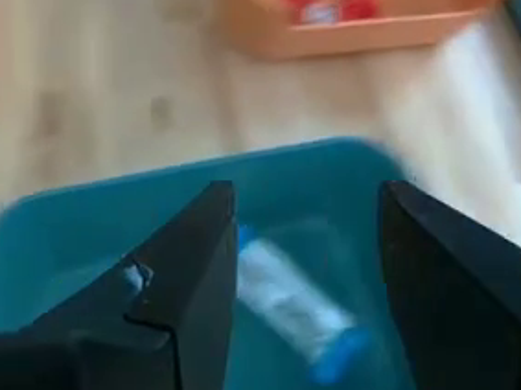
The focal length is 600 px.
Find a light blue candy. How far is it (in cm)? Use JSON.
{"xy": [297, 302], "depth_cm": 30.8}
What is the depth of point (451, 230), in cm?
8.3
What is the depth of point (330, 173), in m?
0.311
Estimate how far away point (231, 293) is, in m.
0.091
